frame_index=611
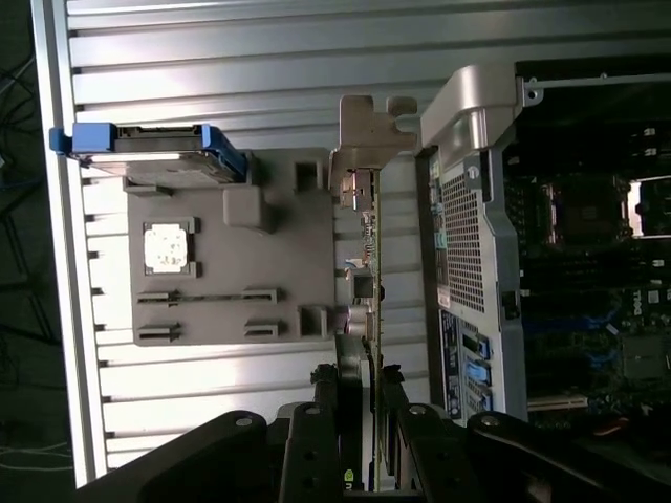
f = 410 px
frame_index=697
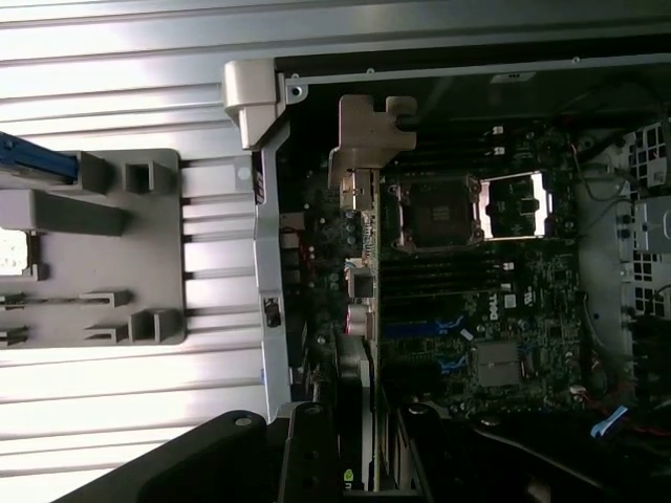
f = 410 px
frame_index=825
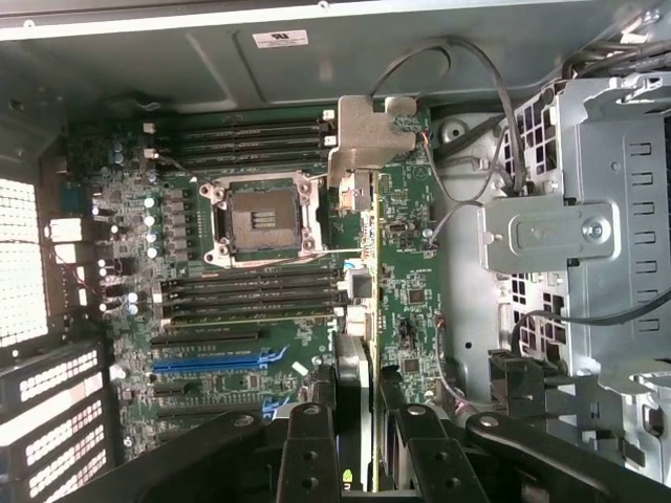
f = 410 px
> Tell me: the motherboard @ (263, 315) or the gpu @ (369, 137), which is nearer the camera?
the gpu
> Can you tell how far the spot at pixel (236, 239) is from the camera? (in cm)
34.1cm
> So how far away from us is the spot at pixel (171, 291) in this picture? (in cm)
33.7cm
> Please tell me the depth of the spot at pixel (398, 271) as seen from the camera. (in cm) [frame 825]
34.5cm
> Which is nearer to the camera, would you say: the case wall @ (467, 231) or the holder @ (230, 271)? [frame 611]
the case wall
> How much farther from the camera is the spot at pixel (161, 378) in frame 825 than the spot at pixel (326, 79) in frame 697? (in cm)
7.5cm
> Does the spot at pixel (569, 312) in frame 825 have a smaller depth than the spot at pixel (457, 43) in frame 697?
yes
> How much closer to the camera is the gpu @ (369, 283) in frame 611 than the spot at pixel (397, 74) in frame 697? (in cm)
12.0cm
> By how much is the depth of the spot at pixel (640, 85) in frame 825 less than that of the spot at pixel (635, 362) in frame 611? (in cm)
22.4cm
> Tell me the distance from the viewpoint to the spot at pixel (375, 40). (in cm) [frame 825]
23.9cm
